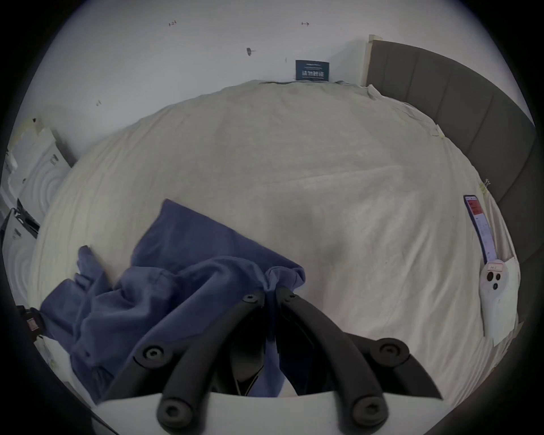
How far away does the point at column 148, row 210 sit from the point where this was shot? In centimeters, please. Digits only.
19.4
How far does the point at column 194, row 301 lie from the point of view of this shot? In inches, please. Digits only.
4.7
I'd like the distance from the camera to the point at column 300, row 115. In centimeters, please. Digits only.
30.0
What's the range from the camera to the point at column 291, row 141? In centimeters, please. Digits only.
24.3
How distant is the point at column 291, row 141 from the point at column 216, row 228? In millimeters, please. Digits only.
183
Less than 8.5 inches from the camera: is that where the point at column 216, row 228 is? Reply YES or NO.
YES
